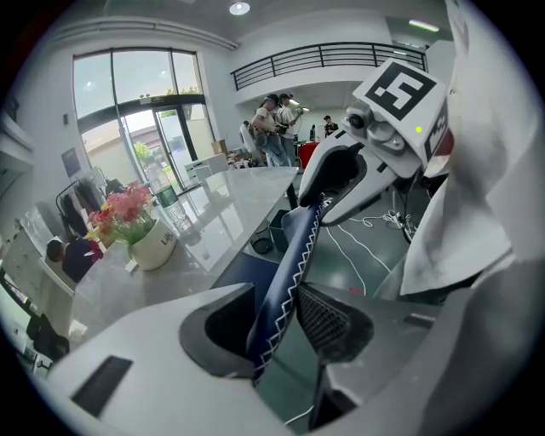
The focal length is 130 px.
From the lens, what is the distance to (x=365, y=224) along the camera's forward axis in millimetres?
1251

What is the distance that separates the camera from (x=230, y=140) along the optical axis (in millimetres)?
3909

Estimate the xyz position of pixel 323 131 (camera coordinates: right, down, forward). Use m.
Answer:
(0.679, -1.221, 1.533)

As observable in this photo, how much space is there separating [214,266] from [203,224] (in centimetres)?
17.9

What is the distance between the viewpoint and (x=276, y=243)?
1.123 meters

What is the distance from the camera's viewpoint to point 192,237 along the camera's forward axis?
1.039ft

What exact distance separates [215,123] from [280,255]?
14.665ft

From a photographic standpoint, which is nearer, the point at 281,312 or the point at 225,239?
the point at 281,312

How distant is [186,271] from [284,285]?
23.9cm

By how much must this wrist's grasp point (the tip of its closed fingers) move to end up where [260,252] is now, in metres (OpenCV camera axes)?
(-0.143, 0.265, 1.077)

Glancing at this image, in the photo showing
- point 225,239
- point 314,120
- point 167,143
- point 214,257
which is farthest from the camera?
point 314,120

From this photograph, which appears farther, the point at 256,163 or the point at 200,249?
the point at 256,163

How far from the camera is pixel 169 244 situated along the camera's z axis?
26.6cm

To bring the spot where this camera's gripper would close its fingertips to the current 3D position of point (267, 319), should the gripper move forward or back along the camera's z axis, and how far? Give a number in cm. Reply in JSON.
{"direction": "back", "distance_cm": 3.2}

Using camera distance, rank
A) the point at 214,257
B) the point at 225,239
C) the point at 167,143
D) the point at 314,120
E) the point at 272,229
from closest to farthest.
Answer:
the point at 214,257 → the point at 225,239 → the point at 272,229 → the point at 167,143 → the point at 314,120

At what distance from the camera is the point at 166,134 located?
2.411 m

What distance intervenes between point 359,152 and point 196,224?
0.429 metres

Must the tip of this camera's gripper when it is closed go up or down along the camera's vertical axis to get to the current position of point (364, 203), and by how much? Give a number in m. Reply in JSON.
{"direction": "up", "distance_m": 0.068}

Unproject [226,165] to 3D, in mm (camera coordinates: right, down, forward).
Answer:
(-1222, -1372, 3064)

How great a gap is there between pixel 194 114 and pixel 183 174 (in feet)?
6.265

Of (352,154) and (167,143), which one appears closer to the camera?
(352,154)

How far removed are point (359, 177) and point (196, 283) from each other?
11.76 inches

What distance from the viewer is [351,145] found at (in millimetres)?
127

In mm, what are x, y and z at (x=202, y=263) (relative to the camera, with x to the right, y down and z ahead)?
(-151, 94, 241)

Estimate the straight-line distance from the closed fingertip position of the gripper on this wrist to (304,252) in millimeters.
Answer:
30

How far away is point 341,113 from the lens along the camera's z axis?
389.2 cm

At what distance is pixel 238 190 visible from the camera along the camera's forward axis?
0.530 metres
